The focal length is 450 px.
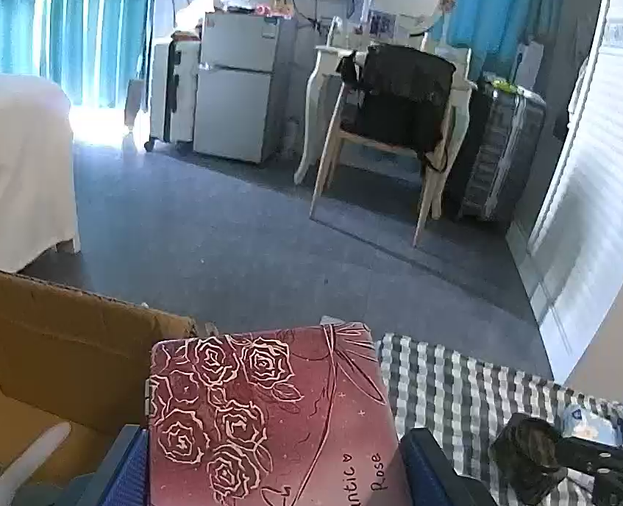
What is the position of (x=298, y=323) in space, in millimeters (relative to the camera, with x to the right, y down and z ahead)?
(-39, 208, 1323)

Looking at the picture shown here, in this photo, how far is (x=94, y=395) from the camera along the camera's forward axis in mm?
318

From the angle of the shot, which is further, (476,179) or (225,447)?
(476,179)

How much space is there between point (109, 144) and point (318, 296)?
1817 mm

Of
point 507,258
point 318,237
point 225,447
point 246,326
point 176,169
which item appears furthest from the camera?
point 176,169

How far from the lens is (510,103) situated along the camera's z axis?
192.7 centimetres

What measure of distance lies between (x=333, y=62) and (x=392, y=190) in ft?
2.559

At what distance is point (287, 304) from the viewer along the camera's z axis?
1398mm

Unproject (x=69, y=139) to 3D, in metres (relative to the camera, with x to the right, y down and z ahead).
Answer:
(-0.725, -0.371, 1.218)

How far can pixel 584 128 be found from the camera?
1517mm

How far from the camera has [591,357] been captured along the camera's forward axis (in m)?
1.133

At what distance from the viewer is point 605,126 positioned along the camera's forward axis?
4.346 feet

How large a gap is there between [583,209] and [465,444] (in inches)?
55.20

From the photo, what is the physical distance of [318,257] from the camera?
167.2 centimetres

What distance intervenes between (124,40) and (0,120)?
209.3 cm

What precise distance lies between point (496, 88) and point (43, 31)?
9.866 ft

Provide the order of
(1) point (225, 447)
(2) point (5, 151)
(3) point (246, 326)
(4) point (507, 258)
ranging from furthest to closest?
(4) point (507, 258) > (3) point (246, 326) > (2) point (5, 151) > (1) point (225, 447)

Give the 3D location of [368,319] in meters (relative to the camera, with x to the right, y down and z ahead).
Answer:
(0.178, 0.205, 1.398)

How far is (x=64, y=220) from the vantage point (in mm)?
1299

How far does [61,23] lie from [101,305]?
3.354 metres

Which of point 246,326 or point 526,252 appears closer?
point 246,326

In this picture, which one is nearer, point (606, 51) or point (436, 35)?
point (606, 51)

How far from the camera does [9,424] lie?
320mm
